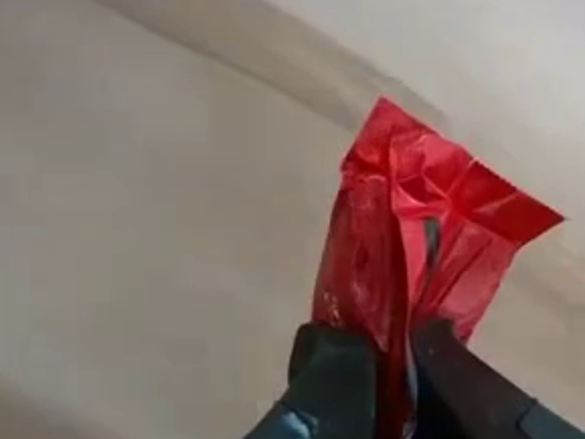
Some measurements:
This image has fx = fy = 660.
Identify whichever of the point at (126, 191) and the red candy at (403, 237) lies farther from the camera. the point at (126, 191)
Depth-wise, which is further back, the point at (84, 393) or the point at (509, 201)? the point at (84, 393)
Of the two, the point at (3, 223) and the point at (377, 361), which is closest to the camera? the point at (377, 361)
Let me know the depth of the point at (422, 215). about 10.0cm
What distance is the point at (557, 237) from the camera at? about 15.8cm
In the actual world, the red candy at (403, 237) is how far from the point at (84, 393)? about 8.1cm
Can you estimate how far the point at (509, 201) is from the point at (422, 215)? about 1.6cm
